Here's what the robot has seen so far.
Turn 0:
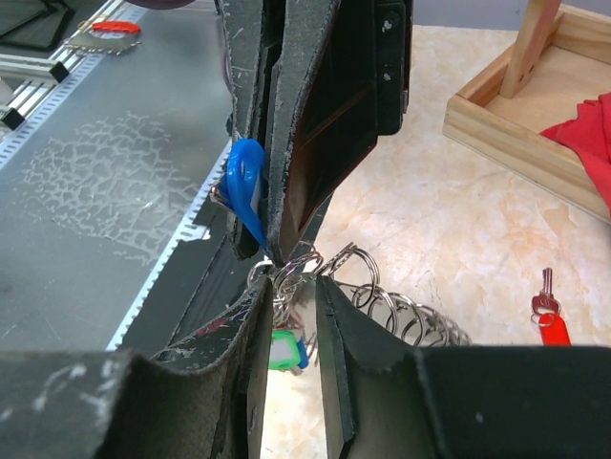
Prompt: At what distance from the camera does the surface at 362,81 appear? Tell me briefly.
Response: Its depth is about 13.8 cm.

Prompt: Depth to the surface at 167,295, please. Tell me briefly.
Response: Depth: 41.2 cm.

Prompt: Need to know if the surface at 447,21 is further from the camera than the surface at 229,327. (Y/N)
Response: Y

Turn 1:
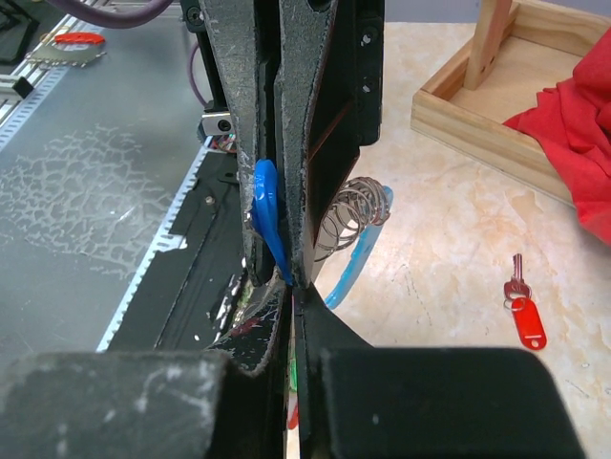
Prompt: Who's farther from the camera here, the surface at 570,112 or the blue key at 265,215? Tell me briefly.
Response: Farther: the surface at 570,112

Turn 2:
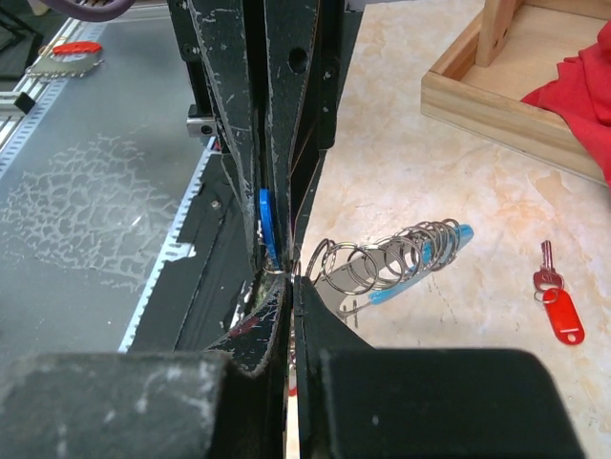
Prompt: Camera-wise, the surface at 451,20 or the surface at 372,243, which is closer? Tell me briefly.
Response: The nearer one is the surface at 372,243.

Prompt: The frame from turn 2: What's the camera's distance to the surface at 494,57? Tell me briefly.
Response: Its depth is about 45.7 cm.

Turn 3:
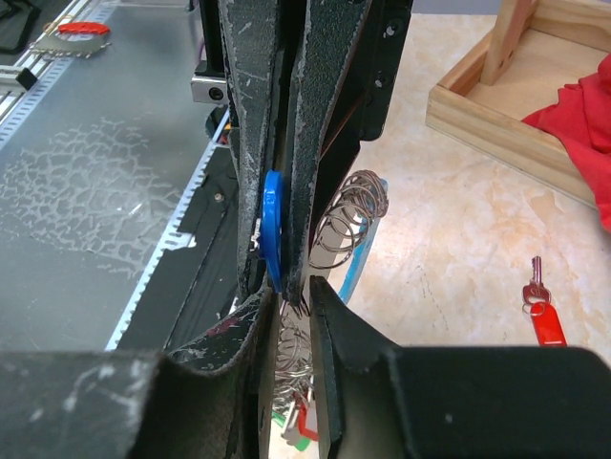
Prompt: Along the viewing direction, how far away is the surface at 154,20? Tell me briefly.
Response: 68.0 cm from the camera.

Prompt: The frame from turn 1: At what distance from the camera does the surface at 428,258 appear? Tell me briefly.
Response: The camera is 39.2 cm from the surface at 428,258.

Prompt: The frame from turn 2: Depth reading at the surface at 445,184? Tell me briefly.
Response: It's roughly 40.3 cm from the lens.

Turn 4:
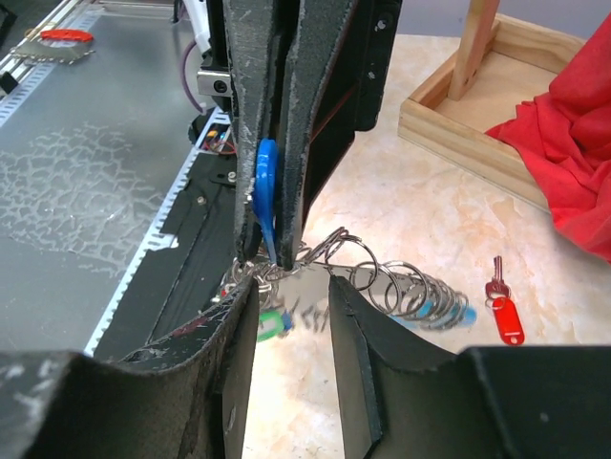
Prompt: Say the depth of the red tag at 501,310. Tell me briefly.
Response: Close to 36.9 cm.

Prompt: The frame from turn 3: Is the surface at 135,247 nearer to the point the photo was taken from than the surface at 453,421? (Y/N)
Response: N

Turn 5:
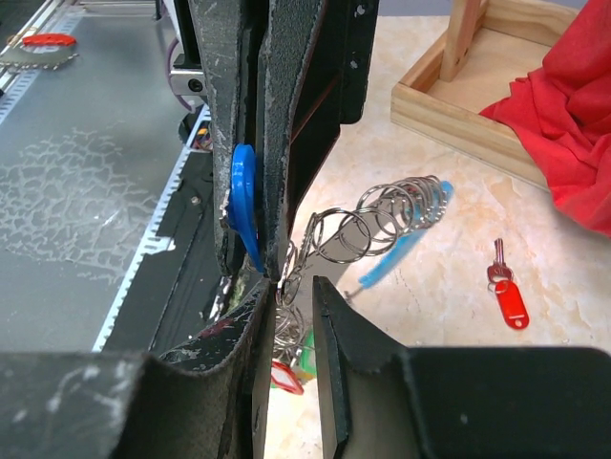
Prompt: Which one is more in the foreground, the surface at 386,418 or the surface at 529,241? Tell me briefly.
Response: Closer: the surface at 386,418

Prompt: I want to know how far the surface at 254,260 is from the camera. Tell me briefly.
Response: 9.6 cm or so.

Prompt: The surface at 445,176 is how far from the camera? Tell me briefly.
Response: Close to 44.0 cm.

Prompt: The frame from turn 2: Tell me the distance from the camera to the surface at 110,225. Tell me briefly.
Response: Approximately 47.6 cm.

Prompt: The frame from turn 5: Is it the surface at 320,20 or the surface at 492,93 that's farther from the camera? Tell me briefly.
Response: The surface at 492,93 is the more distant one.

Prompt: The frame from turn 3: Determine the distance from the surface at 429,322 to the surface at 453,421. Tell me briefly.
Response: Roughly 34.7 cm in a straight line.

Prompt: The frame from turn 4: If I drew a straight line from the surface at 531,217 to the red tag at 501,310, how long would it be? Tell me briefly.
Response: 12.2 cm

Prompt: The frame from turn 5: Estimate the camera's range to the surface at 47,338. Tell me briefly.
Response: Approximately 40.7 cm.

